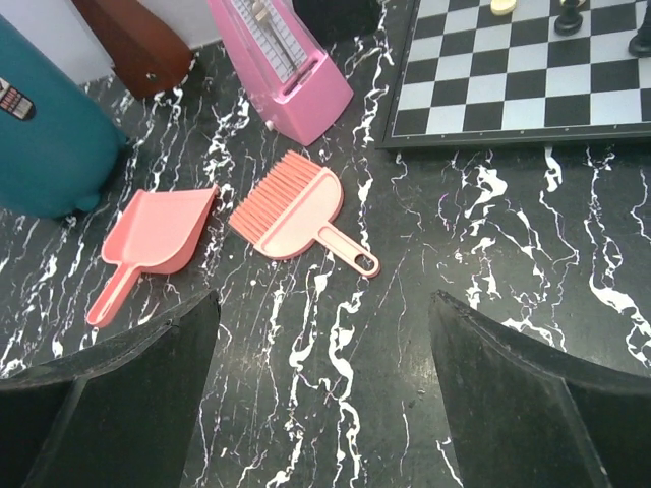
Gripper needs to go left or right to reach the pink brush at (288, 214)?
Left.
